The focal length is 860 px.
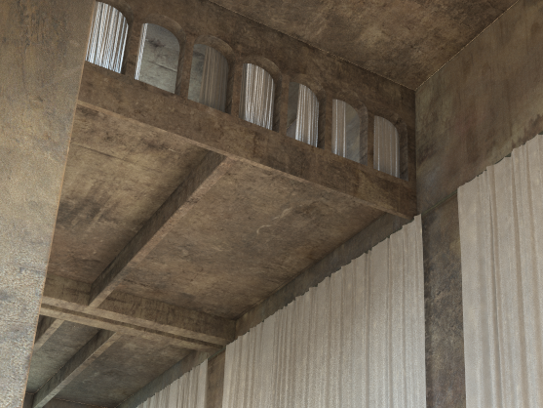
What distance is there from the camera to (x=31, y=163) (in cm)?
409

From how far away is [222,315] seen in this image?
2068cm

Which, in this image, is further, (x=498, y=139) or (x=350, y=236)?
(x=350, y=236)

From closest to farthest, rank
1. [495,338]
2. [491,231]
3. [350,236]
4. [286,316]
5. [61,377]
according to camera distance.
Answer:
[495,338] < [491,231] < [350,236] < [286,316] < [61,377]

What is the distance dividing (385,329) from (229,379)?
6.39m

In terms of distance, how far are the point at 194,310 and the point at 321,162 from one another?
7.36m

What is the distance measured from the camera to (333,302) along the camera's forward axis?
1646 cm

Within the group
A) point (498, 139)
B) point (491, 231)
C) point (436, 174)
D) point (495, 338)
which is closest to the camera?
point (495, 338)

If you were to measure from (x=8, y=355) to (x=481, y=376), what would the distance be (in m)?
9.40

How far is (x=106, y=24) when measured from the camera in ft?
45.7

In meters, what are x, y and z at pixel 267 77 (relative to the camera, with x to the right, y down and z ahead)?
(-0.05, -2.15, 15.13)

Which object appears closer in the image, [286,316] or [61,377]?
[286,316]

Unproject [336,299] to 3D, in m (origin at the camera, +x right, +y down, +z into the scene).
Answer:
(1.26, 1.83, 16.37)

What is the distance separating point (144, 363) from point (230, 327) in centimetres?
436

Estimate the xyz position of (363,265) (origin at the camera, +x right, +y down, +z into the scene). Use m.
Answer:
(1.71, 1.15, 15.84)

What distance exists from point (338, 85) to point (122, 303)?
7.62 meters

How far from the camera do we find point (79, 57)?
449cm

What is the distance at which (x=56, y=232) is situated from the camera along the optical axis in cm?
1747

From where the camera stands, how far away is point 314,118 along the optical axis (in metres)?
15.3

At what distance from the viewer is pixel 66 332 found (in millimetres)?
22176

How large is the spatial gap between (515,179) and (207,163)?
5055 millimetres

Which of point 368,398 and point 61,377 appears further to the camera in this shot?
point 61,377

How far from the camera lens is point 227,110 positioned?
46.4ft
